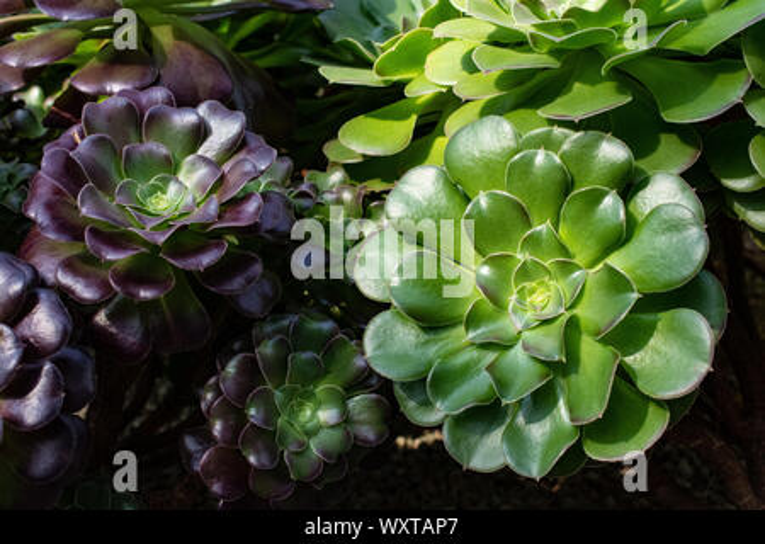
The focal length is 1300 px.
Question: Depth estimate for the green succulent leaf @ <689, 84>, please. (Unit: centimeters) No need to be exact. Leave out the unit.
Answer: 72

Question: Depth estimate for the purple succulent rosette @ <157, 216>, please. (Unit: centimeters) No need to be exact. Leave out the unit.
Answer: 69

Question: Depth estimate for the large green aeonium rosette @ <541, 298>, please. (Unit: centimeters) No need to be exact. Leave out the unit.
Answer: 69

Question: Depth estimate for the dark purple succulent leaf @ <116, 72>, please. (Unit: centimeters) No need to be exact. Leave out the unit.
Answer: 78

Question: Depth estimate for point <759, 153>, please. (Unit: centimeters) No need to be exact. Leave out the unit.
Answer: 70

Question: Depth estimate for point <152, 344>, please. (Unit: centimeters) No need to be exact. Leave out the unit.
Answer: 71

